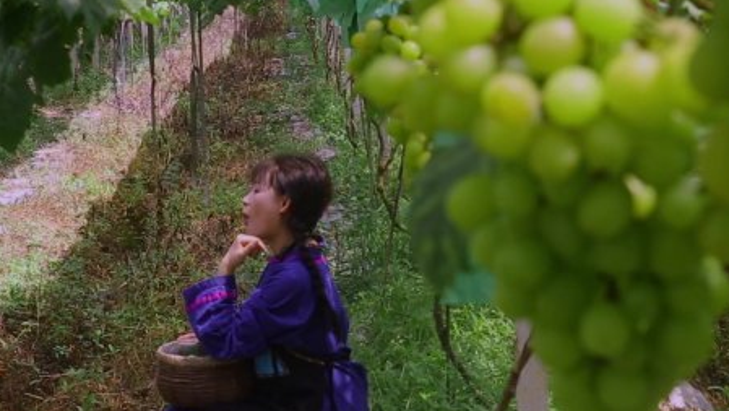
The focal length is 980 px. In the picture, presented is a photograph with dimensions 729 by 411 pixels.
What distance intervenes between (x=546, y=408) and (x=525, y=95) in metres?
2.54

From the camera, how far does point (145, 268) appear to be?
5.86 m

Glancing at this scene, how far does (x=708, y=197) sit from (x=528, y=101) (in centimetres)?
11

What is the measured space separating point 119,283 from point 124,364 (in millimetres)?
1177

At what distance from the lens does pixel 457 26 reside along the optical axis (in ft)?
1.55

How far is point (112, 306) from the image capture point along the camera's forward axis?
18.0 ft

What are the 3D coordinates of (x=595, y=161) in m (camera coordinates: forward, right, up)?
(0.46, 0.11, 0.02)

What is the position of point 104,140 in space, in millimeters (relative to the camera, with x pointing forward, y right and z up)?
(9851, -2641, 661)

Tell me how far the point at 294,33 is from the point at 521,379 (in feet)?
49.7

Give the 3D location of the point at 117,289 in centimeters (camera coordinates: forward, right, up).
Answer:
(562, -143, -49)

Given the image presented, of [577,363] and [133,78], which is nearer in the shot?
[577,363]

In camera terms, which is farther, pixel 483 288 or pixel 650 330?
pixel 483 288

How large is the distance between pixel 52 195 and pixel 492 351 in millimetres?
4946

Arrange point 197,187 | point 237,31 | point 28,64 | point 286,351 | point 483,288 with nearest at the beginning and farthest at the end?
point 483,288
point 28,64
point 286,351
point 197,187
point 237,31

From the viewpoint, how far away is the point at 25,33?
143cm

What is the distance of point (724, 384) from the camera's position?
15.1 ft

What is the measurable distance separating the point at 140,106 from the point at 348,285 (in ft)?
25.1

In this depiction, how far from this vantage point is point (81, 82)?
13.8 m

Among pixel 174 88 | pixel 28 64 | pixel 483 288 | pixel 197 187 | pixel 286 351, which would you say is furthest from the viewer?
pixel 174 88

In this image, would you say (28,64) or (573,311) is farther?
(28,64)

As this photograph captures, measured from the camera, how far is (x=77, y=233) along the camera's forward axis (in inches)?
270

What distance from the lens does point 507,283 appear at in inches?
20.9

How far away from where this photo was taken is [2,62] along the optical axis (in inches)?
53.9
